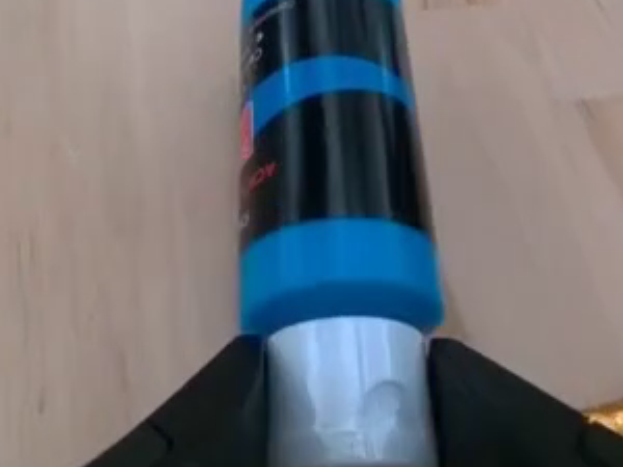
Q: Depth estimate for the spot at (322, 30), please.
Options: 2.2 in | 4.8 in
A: 4.8 in
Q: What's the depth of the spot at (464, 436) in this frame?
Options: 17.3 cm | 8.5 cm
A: 8.5 cm
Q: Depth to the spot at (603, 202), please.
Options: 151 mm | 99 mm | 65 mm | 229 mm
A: 151 mm
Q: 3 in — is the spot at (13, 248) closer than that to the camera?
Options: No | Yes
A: No
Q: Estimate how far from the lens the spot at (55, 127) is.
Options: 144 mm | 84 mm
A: 144 mm
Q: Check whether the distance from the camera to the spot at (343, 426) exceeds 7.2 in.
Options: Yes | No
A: No
